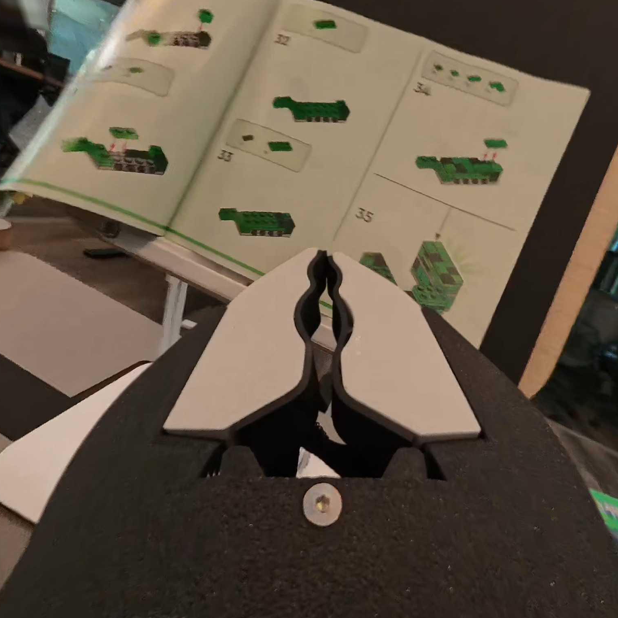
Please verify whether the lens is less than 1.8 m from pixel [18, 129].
no
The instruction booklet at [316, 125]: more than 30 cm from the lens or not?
no
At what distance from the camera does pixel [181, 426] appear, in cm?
Around 7 cm.
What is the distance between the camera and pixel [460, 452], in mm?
62 mm or so.
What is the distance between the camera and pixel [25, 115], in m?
Approximately 2.46 m.
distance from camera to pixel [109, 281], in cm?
That's 181 cm.
